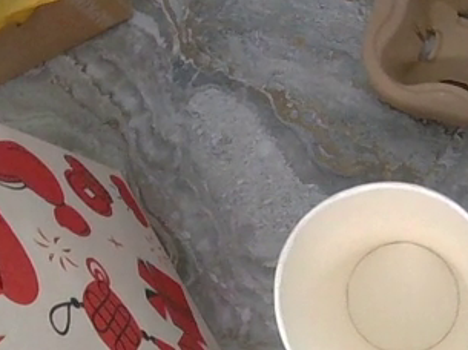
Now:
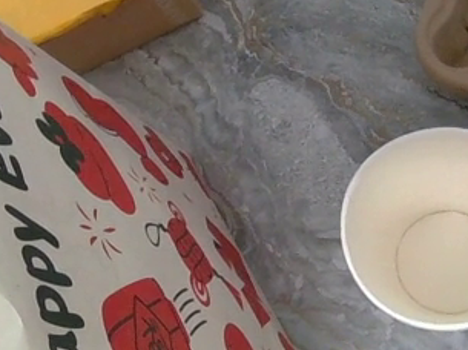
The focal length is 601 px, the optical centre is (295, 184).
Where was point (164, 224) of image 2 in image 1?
[79, 297]
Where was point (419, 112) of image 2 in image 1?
[370, 126]
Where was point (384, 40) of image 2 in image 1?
[331, 44]
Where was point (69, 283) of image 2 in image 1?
out of view
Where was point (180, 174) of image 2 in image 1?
[108, 210]
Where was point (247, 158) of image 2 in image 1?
[187, 179]
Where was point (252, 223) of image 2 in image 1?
[194, 251]
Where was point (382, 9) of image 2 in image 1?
[329, 9]
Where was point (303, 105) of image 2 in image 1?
[245, 118]
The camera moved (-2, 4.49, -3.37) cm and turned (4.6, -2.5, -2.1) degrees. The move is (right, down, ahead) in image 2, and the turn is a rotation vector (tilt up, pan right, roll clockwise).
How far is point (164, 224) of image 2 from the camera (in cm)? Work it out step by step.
Same point in image 1: (79, 297)
Lens distortion: small
With the camera's turn undone = (79, 297) rotated by (-4.6, 2.5, 2.1) degrees = (100, 338)
Parallax in y = 338 - 224 = 114 px
Pixels from centre = 338 - 184 = 154 px
Depth = (focal length * move down - pixels from centre * move ahead) / parallax = (601 * 4.49 - 154 * (-3.37)) / 114 = (2698.49 - (-518.98)) / 114 = 3217.47 / 114 = 28.2 cm
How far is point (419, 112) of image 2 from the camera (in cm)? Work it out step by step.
Same point in image 1: (370, 126)
Lens distortion: small
With the camera's turn undone = (370, 126) rotated by (-4.6, 2.5, 2.1) degrees = (398, 177)
Parallax in y = 177 - 112 = 65 px
Pixels from centre = 177 - 184 = -7 px
Depth = (focal length * move down - pixels from centre * move ahead) / parallax = (601 * 4.49 - (-7) * (-3.37)) / 65 = (2698.49 - 23.59) / 65 = 2674.9 / 65 = 41.2 cm
